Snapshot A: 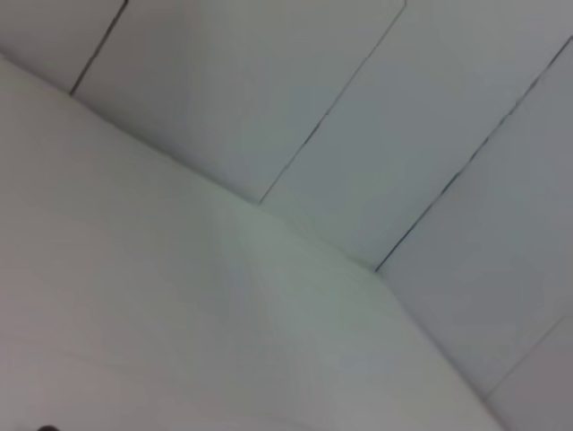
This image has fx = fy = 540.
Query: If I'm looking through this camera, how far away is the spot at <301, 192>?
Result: about 1.111 metres
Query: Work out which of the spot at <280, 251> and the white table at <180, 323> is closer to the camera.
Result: the white table at <180, 323>
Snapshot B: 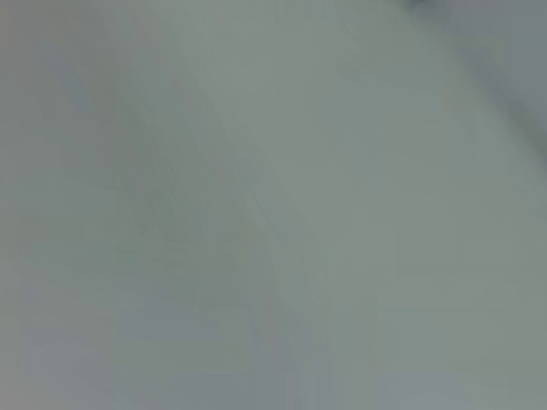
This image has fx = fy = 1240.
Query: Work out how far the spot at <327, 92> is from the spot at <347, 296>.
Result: about 0.275 metres
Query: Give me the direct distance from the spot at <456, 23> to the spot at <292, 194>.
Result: about 0.659 metres
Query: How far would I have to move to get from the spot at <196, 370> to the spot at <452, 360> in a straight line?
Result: about 0.211 metres
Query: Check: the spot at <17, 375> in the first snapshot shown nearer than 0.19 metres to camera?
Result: no
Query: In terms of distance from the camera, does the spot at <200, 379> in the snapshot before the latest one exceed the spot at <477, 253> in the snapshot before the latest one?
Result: no
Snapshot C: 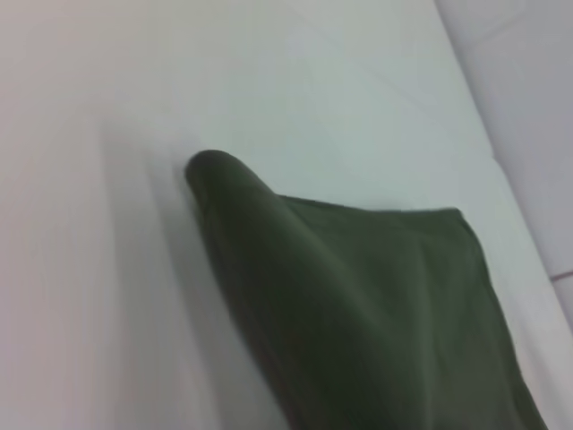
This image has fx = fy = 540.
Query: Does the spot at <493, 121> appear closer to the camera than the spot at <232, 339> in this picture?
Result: no
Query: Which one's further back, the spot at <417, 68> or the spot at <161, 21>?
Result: the spot at <417, 68>
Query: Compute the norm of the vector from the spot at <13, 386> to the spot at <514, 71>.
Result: about 0.851 metres
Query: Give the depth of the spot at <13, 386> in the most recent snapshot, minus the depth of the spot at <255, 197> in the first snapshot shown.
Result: -0.920 metres
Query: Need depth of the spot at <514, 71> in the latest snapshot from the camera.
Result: about 0.837 metres
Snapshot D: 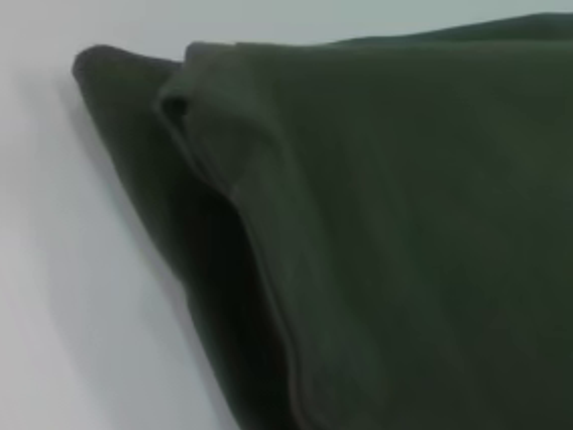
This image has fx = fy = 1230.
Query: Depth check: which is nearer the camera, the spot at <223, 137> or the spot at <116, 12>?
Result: the spot at <223, 137>
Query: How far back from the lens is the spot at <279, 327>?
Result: about 0.250 metres
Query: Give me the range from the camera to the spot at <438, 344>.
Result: about 0.256 metres
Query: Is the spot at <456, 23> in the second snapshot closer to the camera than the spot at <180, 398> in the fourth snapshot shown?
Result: no
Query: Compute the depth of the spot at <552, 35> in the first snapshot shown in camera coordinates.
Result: about 1.136 metres
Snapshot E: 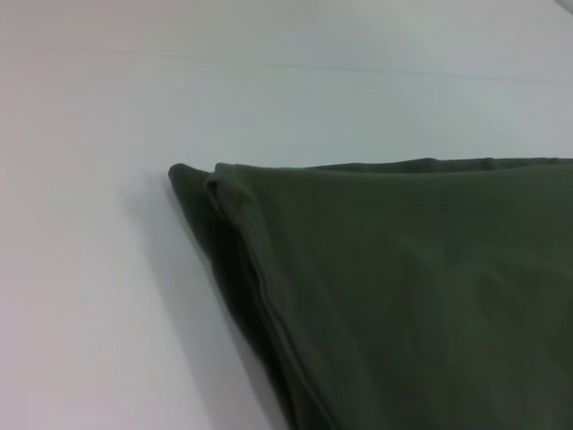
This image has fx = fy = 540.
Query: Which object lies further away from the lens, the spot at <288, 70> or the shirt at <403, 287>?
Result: the spot at <288, 70>
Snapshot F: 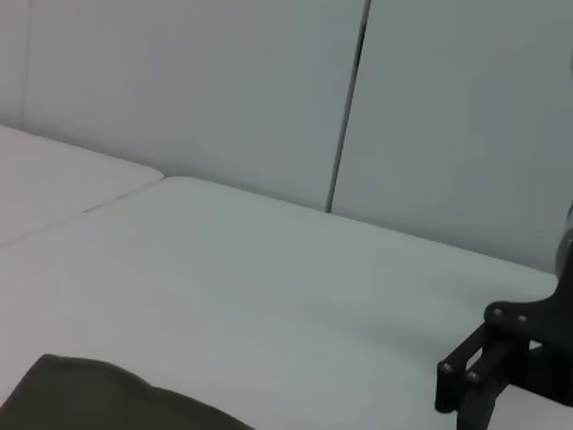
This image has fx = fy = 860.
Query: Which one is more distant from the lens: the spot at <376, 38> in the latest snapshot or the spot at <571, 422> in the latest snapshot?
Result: the spot at <376, 38> in the latest snapshot
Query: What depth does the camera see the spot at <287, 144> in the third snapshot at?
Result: about 0.331 metres
